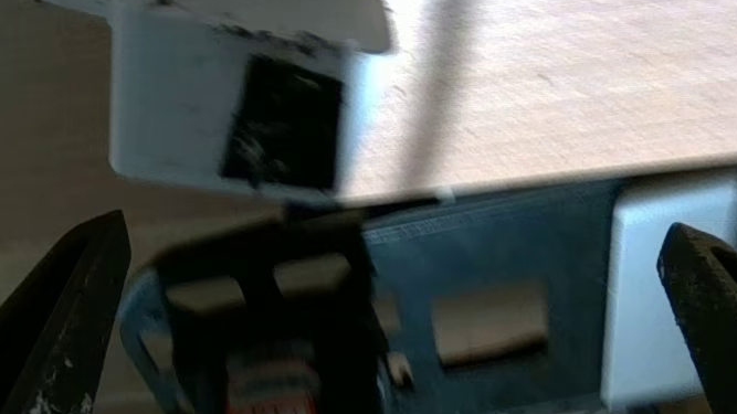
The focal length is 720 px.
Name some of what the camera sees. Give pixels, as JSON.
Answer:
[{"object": "adapter", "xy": [237, 107]}]

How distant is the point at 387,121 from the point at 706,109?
0.09 metres

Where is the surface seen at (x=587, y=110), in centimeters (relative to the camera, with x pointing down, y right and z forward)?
(-2.6, 6.0, 20.7)

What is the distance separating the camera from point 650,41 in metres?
0.20

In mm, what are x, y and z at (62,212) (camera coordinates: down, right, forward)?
(2, -91, 211)

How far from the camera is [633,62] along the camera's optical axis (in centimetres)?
20.0

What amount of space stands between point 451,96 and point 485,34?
0.02 metres

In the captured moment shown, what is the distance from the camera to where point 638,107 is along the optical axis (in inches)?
8.17

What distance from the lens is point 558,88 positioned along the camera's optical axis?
20.3cm

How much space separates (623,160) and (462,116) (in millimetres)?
50

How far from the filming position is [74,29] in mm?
181

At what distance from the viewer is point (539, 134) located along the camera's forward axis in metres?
0.21

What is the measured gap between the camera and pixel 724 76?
0.671 ft

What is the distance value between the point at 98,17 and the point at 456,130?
9.8 centimetres

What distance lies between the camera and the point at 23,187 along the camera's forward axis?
20.6 cm
